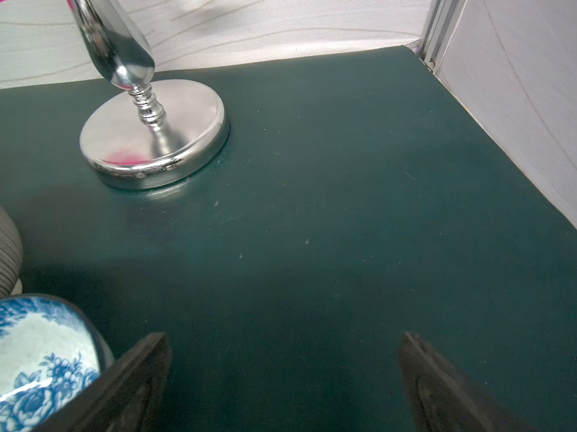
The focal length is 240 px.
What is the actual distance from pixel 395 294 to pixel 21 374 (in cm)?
22.8

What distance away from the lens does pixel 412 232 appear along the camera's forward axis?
0.20 metres

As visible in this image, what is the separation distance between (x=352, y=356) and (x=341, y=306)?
28 mm

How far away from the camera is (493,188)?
234mm

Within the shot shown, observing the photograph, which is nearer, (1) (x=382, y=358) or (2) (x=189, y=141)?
(1) (x=382, y=358)

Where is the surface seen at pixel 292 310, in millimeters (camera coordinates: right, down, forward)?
(2, 60, 167)

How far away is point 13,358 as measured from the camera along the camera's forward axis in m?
0.12

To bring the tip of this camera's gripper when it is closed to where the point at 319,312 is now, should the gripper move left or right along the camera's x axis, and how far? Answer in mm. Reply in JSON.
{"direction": "right", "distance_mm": 25}

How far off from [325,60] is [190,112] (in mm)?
234

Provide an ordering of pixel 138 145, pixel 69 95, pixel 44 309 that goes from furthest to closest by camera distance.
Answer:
pixel 69 95 → pixel 138 145 → pixel 44 309

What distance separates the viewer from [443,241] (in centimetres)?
20.0

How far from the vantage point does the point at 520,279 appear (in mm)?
184

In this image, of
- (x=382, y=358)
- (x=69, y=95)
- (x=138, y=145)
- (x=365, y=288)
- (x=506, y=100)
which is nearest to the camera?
(x=382, y=358)

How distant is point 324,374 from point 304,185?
0.14 meters

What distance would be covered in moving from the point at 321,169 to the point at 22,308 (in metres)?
0.23

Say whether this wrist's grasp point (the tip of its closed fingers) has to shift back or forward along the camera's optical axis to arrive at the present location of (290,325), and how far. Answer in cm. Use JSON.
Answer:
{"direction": "forward", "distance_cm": 6.6}

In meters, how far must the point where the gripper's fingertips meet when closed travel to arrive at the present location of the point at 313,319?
0.07

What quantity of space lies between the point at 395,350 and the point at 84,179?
305 millimetres

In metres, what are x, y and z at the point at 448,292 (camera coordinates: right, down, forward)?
(0.111, 0.050, 0.177)

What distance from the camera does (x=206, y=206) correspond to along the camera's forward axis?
216 mm

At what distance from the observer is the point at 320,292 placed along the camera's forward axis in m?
0.17

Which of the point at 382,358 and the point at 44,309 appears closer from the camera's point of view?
the point at 44,309

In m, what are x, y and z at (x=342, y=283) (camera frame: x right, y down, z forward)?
(0.038, 0.045, 0.179)

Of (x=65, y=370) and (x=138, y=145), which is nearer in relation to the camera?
(x=65, y=370)

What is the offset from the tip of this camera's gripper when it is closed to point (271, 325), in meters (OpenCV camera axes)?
(-0.007, 0.019, 0.066)

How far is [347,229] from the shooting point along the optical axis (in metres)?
0.20

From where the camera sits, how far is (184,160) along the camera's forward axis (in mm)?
230
